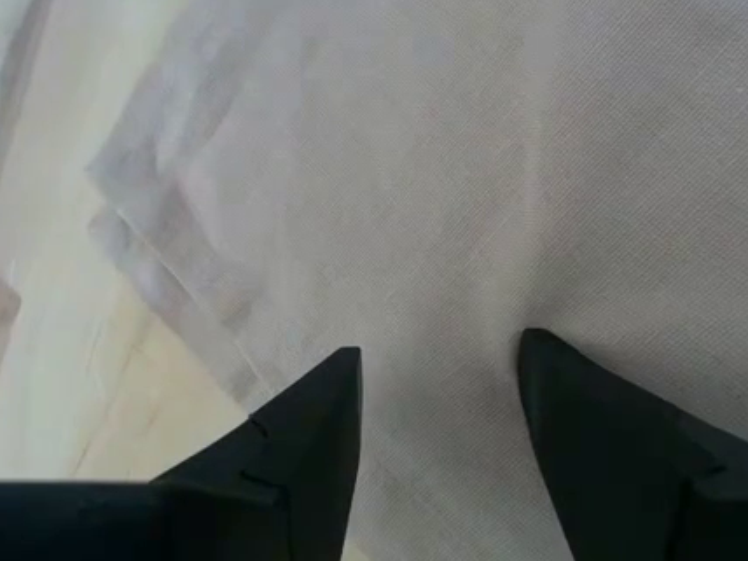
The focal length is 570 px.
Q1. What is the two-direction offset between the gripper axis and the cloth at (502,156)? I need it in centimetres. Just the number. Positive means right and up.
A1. 1.1, 4.0

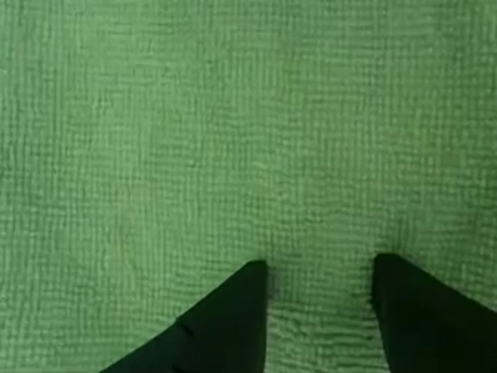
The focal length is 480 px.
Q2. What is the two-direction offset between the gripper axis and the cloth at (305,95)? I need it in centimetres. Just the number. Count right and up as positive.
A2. -0.5, 3.9

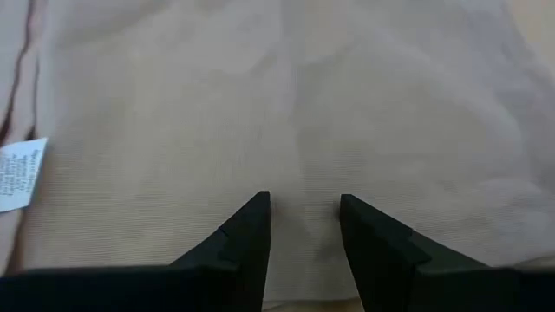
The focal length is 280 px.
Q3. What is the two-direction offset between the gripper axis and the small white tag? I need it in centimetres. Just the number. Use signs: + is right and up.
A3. -11.5, 1.7

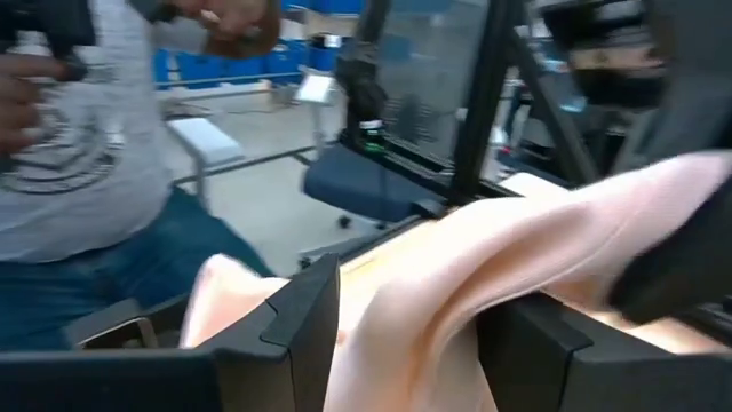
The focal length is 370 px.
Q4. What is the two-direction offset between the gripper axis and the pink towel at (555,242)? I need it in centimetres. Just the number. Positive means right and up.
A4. 3.1, 2.0

